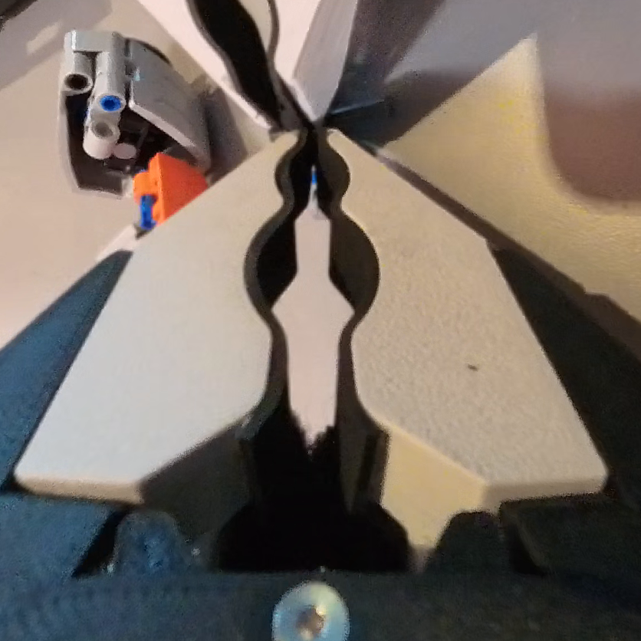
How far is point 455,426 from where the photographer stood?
0.073 meters

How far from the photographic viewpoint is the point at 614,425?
73 mm

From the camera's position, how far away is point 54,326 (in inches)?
3.28

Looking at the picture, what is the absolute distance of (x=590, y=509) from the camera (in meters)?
0.066

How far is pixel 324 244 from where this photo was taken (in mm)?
162

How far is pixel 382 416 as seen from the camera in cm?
7.4
